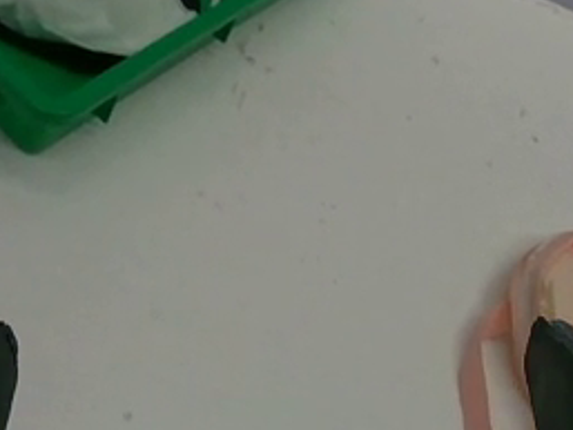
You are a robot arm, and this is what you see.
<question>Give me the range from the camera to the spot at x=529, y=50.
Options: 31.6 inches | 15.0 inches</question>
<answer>31.6 inches</answer>
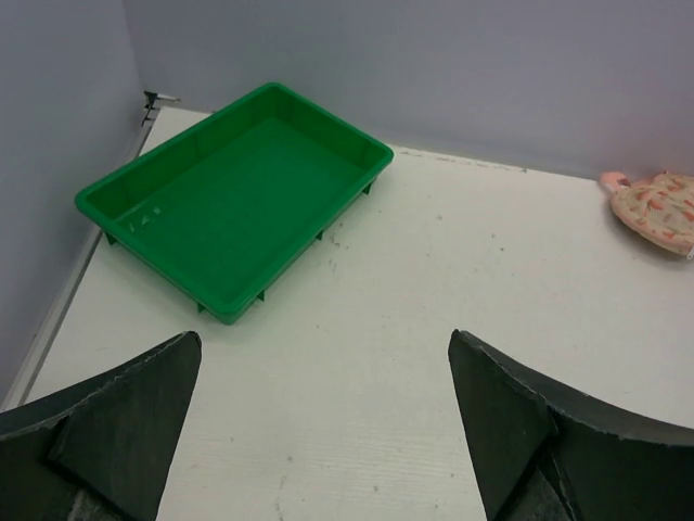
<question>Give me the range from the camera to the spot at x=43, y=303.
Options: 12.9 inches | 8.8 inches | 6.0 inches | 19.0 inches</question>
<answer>19.0 inches</answer>
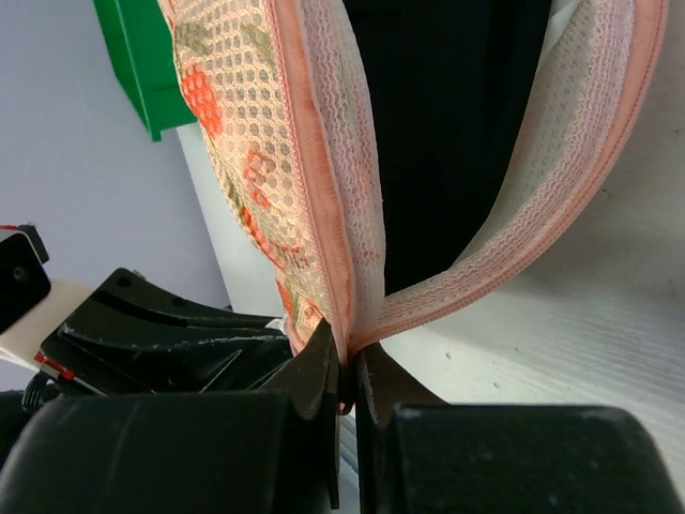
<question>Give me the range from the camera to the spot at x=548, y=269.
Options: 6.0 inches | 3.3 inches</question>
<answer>6.0 inches</answer>
